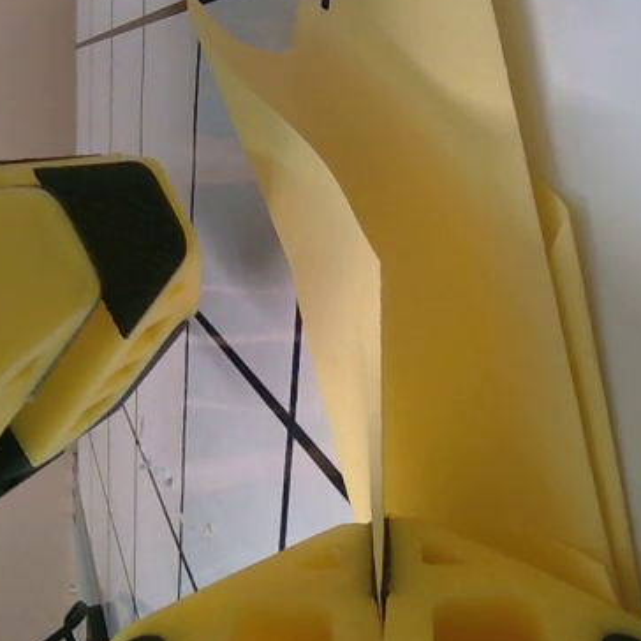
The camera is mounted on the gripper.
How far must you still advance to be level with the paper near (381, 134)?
4.2 centimetres
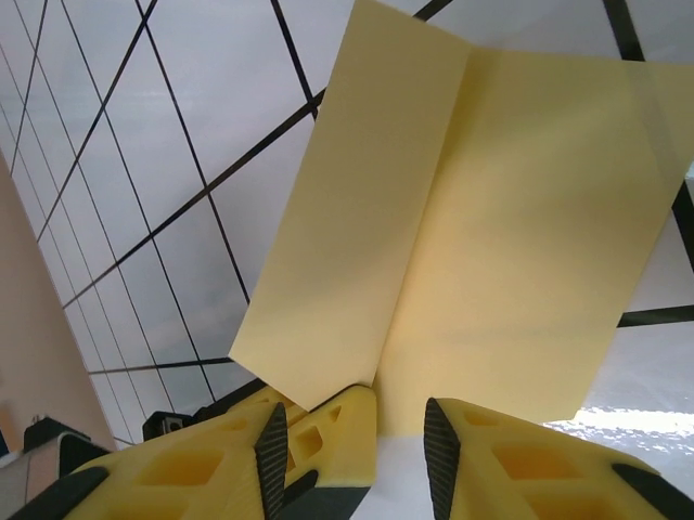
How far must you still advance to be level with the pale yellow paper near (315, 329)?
4.9 centimetres
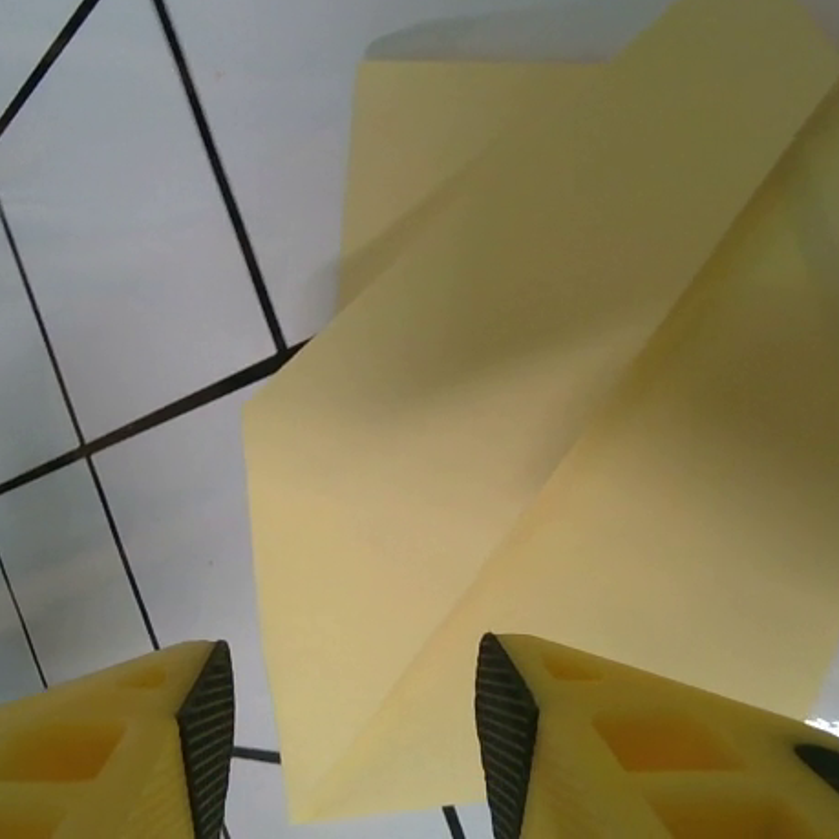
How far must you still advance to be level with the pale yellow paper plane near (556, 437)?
3.6 centimetres
